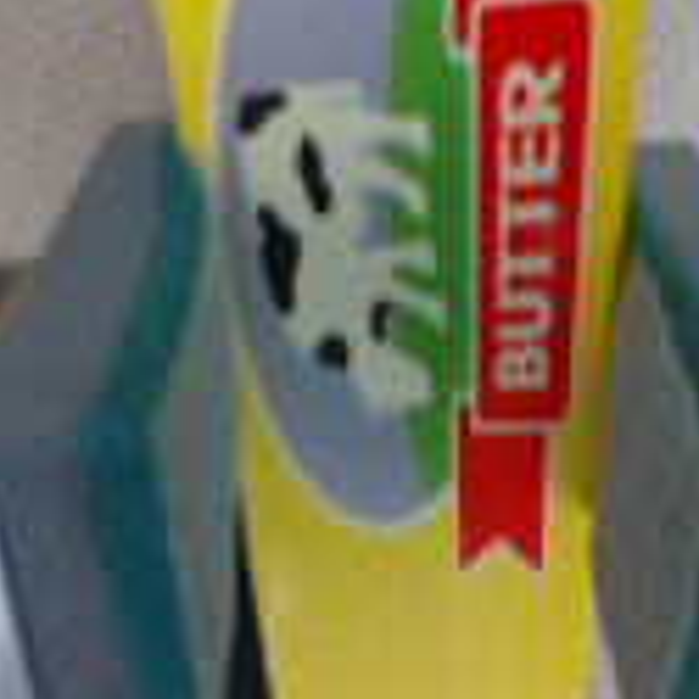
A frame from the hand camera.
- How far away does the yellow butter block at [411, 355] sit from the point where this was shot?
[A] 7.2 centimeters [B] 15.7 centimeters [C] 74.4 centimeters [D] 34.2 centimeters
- A
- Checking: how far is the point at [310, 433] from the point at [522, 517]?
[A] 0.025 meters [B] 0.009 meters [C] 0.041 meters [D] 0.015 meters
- A
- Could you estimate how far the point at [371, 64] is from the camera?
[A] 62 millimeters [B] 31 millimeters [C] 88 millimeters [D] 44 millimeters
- A
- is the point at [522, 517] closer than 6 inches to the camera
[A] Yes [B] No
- A
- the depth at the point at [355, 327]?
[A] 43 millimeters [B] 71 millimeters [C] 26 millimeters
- B
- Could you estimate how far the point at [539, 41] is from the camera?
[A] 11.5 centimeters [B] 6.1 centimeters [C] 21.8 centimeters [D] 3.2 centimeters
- B
